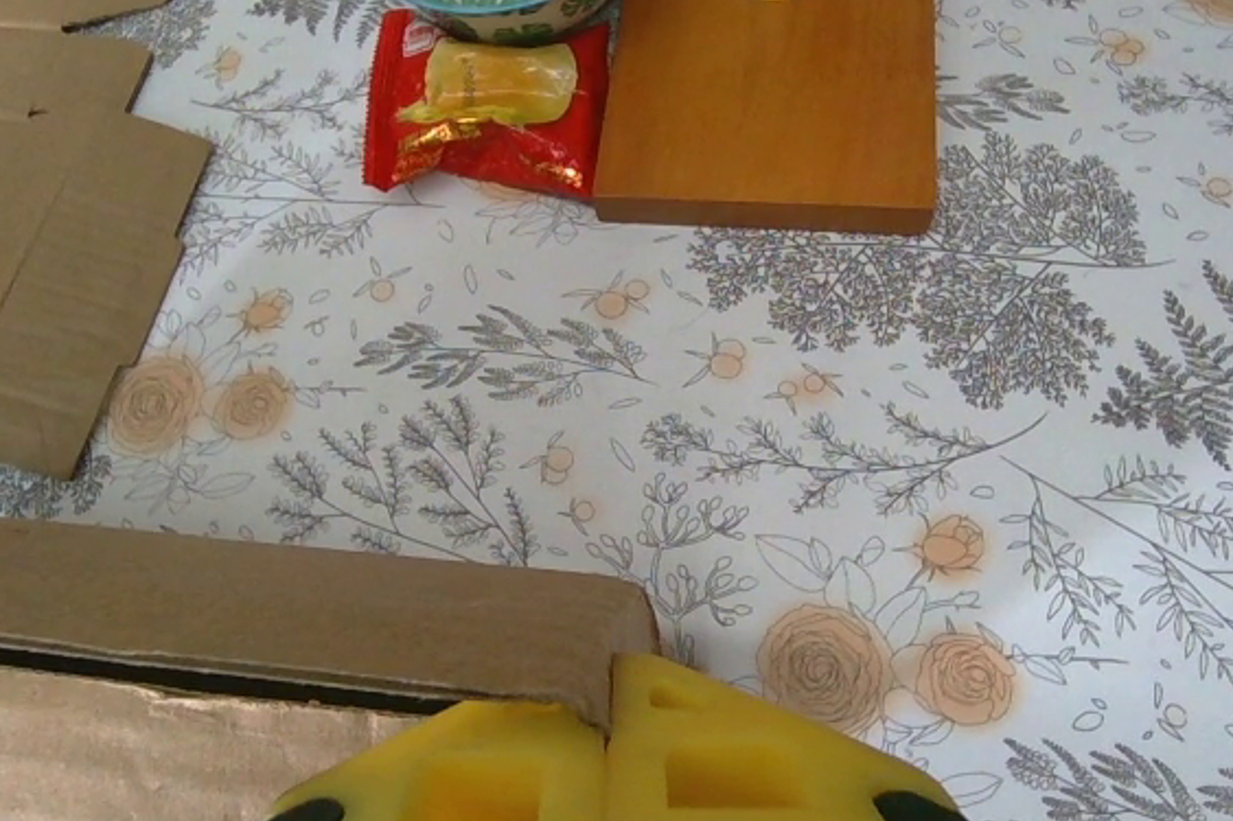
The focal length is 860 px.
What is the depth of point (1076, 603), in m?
0.255
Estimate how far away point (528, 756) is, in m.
0.071
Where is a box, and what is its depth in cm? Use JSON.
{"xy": [114, 644], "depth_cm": 8.4}
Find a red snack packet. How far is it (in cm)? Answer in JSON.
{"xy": [480, 112], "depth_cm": 32.4}
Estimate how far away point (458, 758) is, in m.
0.071
